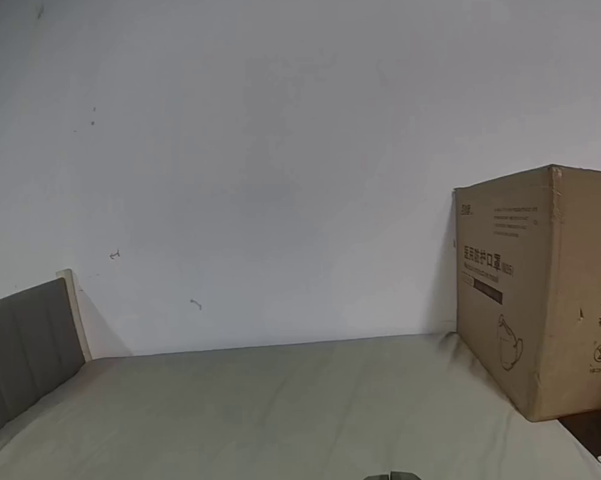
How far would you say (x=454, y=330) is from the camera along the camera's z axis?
3.520ft

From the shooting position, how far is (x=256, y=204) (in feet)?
3.796

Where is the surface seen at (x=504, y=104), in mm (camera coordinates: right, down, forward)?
(653, -514, 1000)

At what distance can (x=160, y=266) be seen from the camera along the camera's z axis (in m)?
1.226

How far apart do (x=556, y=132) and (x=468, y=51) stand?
1.402 feet

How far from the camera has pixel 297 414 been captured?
666 mm

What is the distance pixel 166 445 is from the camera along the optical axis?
598 mm

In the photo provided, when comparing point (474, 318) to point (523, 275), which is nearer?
point (523, 275)

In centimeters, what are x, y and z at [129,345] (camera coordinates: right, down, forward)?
(-71.9, 37.5, 126.9)

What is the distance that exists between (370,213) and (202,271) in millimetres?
607

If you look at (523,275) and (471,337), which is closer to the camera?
(523,275)

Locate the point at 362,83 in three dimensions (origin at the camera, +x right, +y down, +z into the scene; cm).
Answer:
(17.2, -53.2, 108.0)

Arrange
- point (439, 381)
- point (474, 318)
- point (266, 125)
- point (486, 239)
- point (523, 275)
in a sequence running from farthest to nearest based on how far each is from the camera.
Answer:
point (266, 125) → point (474, 318) → point (486, 239) → point (439, 381) → point (523, 275)

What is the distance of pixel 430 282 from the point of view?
108.0 cm

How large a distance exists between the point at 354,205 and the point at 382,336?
0.455 meters

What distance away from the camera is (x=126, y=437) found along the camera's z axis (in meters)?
0.642

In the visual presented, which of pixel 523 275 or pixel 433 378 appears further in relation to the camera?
pixel 433 378

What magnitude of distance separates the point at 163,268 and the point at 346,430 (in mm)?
916

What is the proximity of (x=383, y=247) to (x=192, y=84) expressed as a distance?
2.978 feet

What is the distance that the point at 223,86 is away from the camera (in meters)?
1.155

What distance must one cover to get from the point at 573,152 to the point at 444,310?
0.778 meters

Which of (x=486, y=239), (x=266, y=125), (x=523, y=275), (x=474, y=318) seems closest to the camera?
(x=523, y=275)

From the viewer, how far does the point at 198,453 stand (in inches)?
22.14
